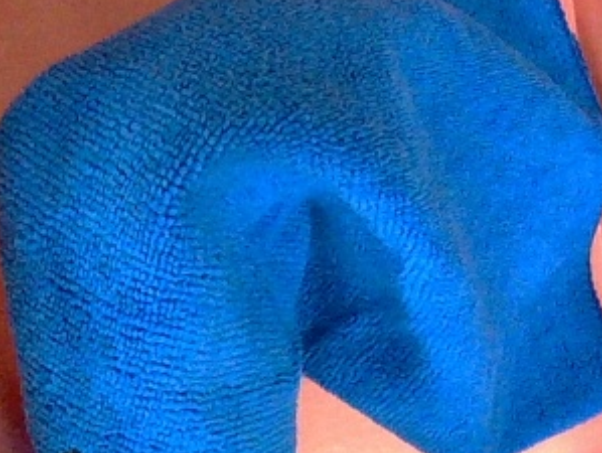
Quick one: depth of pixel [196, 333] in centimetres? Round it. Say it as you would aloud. Eighteen centimetres.
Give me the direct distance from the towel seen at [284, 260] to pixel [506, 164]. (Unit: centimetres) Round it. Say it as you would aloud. Ten centimetres.
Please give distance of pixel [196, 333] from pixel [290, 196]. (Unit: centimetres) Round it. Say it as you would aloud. Four centimetres.
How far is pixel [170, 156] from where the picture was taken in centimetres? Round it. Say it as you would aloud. Eighteen centimetres.
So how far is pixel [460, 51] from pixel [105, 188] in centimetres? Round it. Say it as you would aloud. Twelve centimetres.
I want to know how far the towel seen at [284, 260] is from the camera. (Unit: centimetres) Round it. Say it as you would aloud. Twenty centimetres.
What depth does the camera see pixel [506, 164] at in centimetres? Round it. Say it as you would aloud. Twenty-six centimetres.
